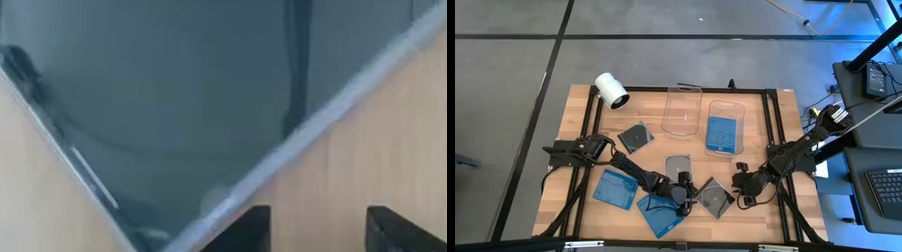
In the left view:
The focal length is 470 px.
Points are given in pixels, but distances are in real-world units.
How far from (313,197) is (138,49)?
2.52 inches

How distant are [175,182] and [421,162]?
0.06 meters

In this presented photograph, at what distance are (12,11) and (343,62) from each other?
103 mm

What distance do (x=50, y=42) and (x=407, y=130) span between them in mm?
104

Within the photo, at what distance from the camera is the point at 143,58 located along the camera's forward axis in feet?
0.45

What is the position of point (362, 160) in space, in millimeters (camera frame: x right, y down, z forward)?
(36, 9, 119)

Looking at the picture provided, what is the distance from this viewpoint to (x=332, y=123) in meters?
0.12

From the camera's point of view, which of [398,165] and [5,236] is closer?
[398,165]

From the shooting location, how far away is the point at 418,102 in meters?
0.12

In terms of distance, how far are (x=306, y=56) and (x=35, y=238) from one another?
90mm

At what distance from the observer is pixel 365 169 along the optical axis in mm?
118

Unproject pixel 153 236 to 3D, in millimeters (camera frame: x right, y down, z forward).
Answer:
(-18, 29, 125)

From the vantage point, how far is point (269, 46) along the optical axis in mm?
130

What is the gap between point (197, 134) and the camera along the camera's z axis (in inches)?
5.08

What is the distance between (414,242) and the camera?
0.261 feet

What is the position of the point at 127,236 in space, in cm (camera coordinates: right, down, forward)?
(-2.5, 2.9, 12.7)

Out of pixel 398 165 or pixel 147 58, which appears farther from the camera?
pixel 147 58

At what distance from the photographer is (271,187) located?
0.403 feet

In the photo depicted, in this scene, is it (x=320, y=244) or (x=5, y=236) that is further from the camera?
(x=5, y=236)

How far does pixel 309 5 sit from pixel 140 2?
50 millimetres

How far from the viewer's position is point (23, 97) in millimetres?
143
